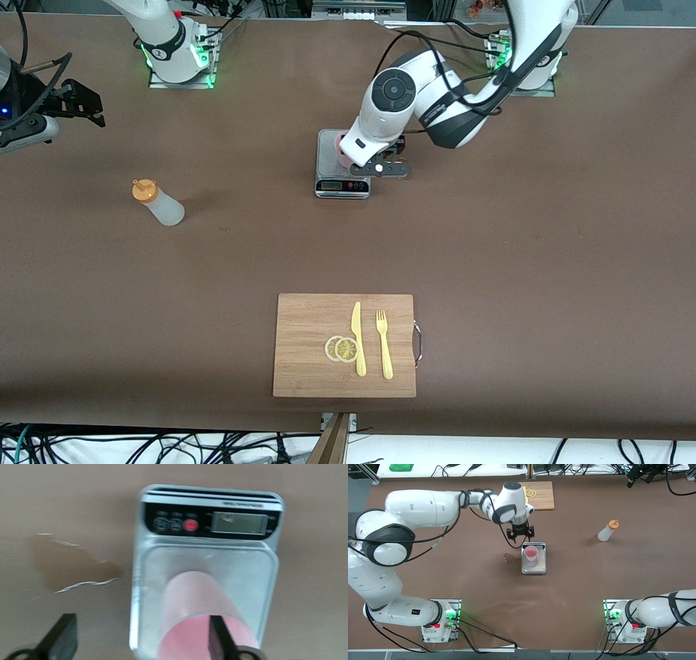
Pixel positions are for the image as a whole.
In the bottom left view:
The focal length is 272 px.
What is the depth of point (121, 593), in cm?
31.6
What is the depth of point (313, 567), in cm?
32.0
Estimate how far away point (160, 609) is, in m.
0.29
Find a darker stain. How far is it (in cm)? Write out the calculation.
Location: (67, 569)
Edge pixels: (27, 553), (104, 584)
Apparent size = √((104 − 27)² + (584 − 553)²) = 83 px
True size ≈ 9.0 cm
Distance from the camera = focal length × true size ÷ apparent size = 272 × 9.0 ÷ 83 = 29.5 cm
